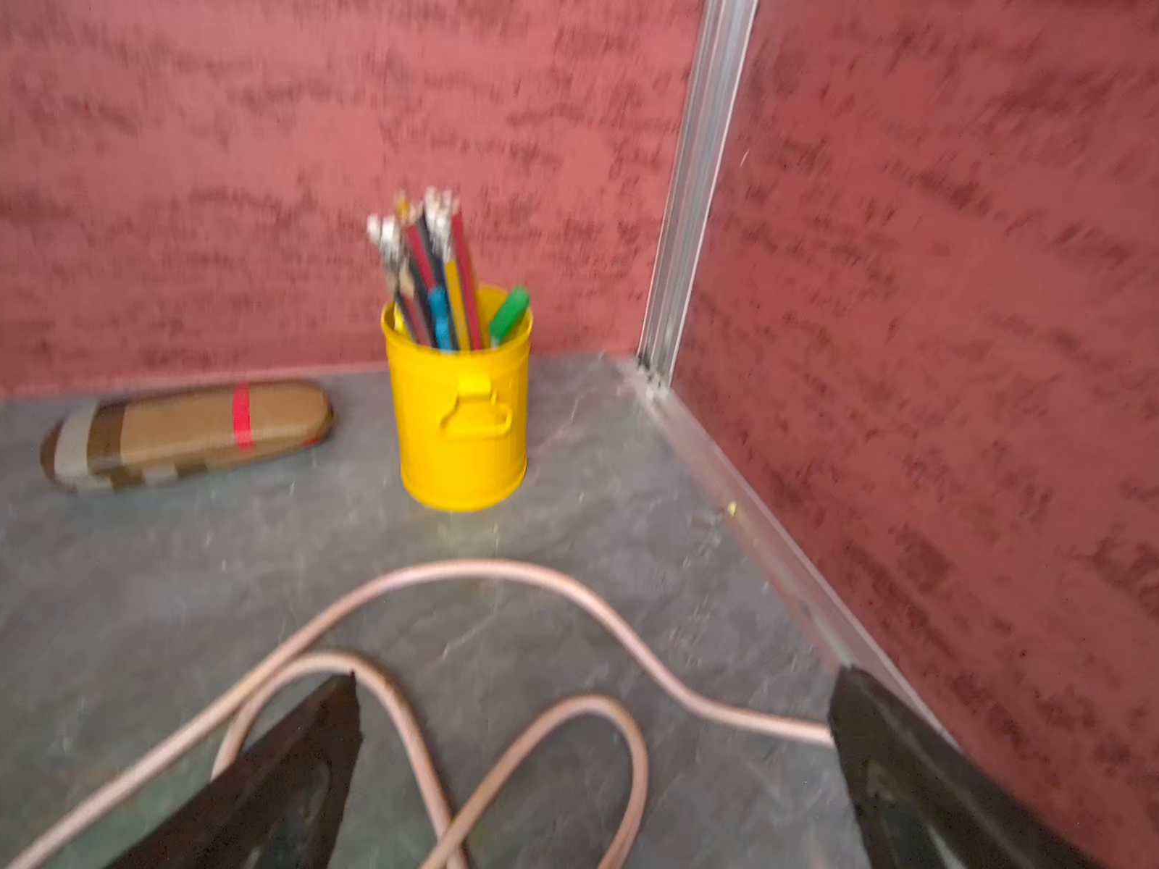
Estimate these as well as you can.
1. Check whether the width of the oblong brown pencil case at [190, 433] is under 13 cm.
Yep.
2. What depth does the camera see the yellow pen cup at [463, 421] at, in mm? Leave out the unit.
296
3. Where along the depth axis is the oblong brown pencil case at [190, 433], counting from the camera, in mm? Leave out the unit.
320
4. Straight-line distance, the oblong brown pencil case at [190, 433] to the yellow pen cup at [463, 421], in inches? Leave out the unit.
7.4
